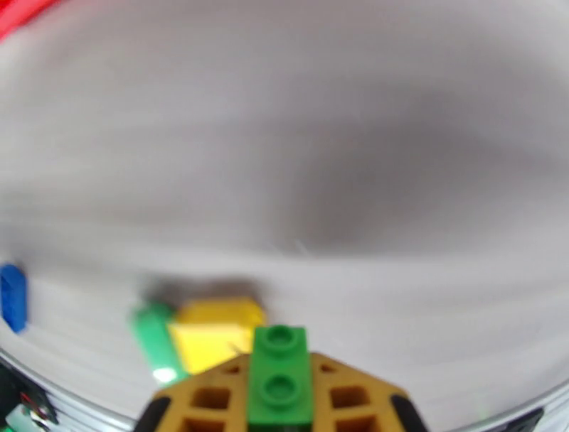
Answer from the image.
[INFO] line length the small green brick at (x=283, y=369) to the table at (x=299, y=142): 11 cm
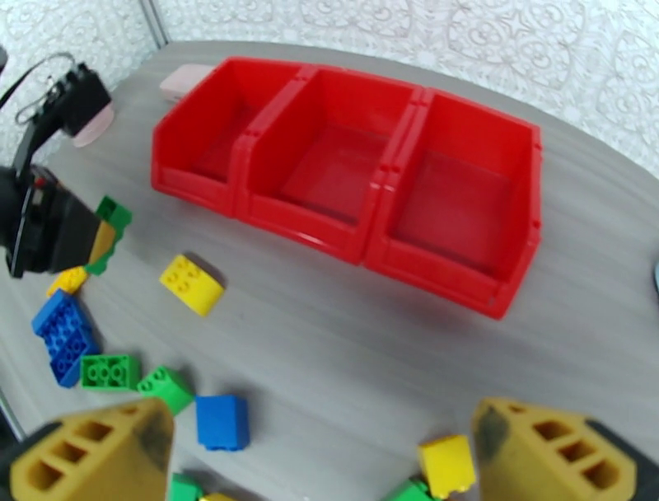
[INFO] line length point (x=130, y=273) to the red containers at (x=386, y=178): 27 cm
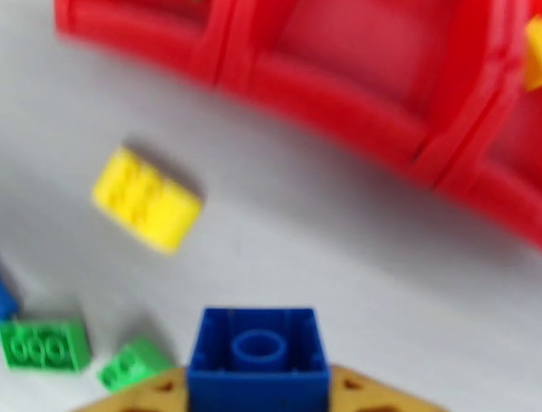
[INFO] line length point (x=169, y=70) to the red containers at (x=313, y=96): 8 cm
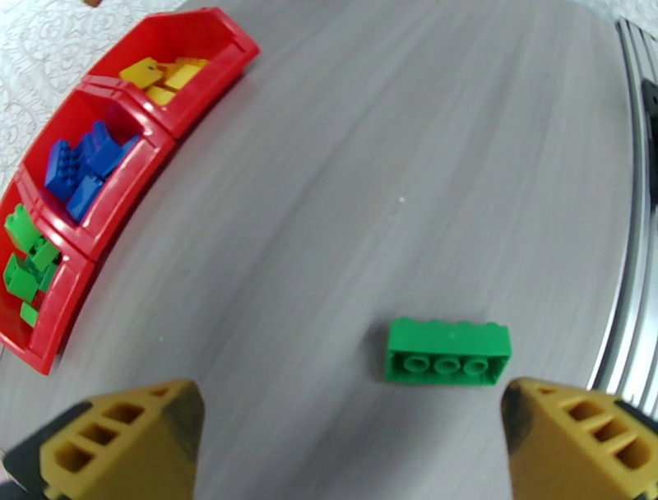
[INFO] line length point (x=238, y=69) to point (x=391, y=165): 17 cm
